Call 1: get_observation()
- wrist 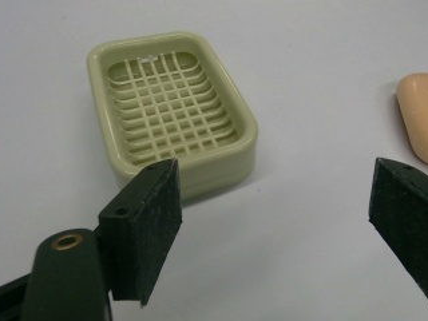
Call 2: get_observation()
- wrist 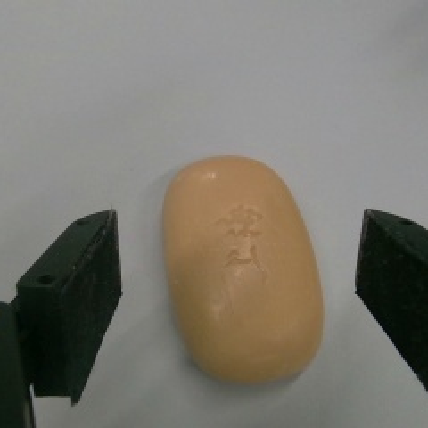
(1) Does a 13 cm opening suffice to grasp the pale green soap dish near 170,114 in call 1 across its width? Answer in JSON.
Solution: {"value": true}
